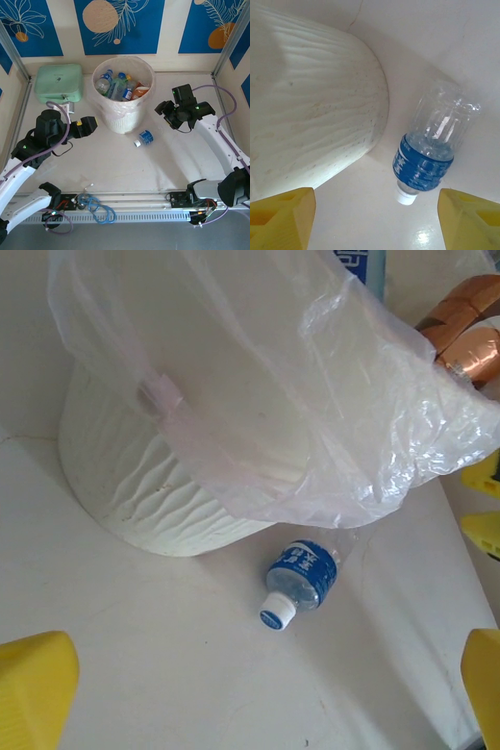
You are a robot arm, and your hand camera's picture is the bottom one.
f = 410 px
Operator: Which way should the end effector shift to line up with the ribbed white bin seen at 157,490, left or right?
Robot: Left.
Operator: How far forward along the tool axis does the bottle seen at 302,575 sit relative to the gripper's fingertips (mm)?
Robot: 260 millimetres.
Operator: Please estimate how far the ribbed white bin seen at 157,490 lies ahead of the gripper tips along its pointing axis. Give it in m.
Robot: 0.184 metres.
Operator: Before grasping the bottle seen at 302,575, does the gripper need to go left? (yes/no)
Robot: No.
